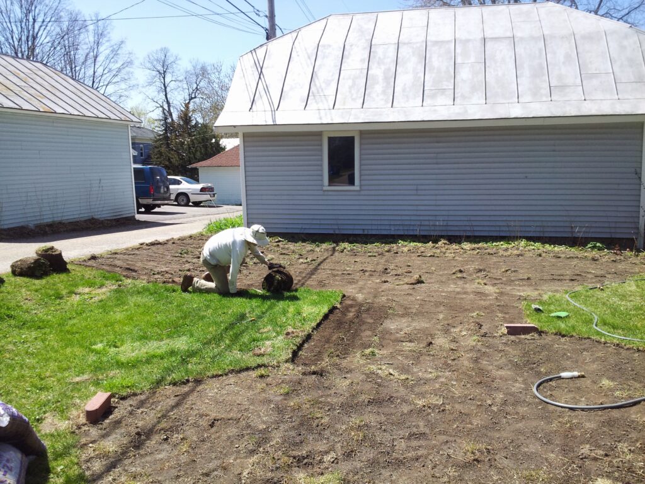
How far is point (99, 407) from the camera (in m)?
4.176
